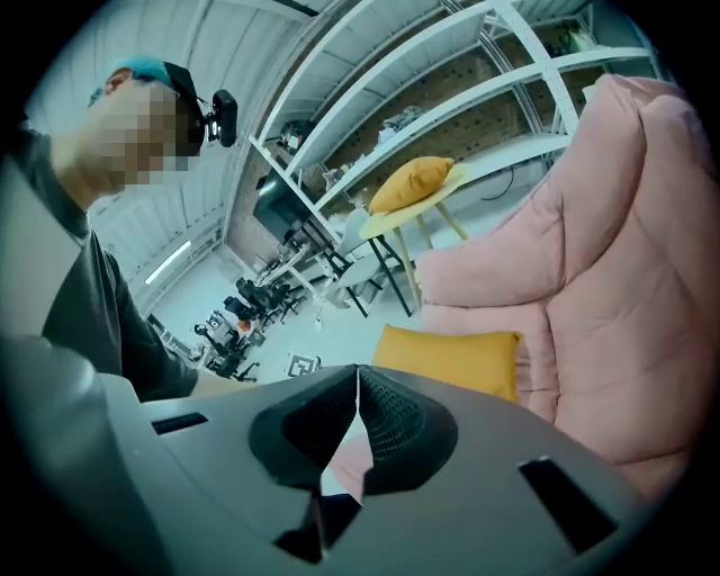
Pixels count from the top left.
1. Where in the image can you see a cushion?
(x=451, y=358)
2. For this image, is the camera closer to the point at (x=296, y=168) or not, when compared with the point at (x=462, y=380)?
no
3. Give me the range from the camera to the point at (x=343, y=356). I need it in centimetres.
143.3 centimeters
